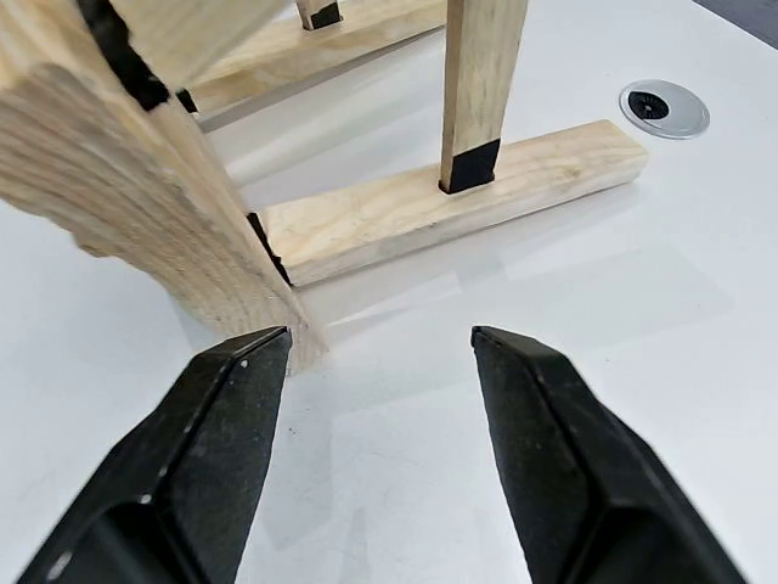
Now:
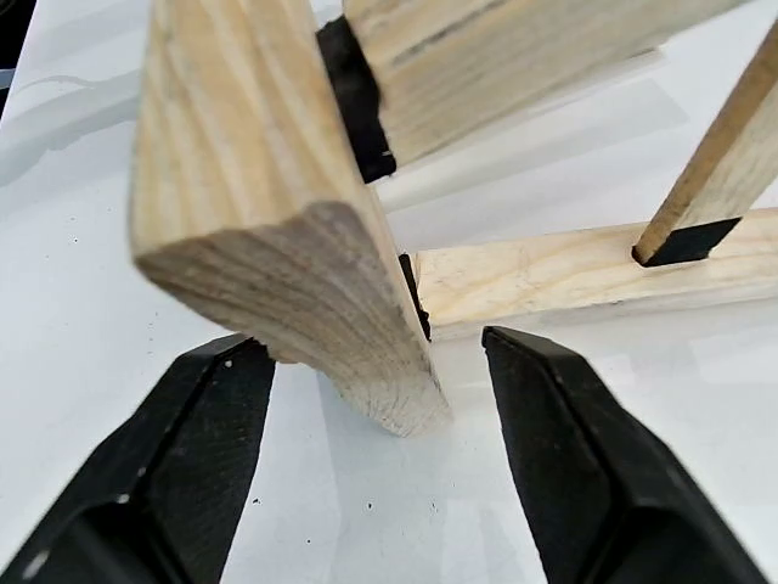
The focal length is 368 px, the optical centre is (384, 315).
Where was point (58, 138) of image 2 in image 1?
out of view
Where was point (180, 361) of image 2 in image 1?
on the gripper
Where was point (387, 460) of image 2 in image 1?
hidden
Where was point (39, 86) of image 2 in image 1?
out of view
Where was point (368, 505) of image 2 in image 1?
hidden
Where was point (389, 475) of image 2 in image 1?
hidden
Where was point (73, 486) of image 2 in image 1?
on the gripper
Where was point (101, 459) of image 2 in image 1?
on the gripper
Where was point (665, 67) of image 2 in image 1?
hidden
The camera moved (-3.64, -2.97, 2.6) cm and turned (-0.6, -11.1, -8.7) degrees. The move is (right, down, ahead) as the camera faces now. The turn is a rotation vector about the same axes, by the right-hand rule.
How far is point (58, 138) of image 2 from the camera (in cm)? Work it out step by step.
Match in image 1: out of view, so can't triangulate
Depth by eye ≈ 29.3 cm
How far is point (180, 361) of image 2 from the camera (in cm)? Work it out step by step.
Match in image 1: it moves with the camera, so can't triangulate
Depth by eye ≈ 7.1 cm
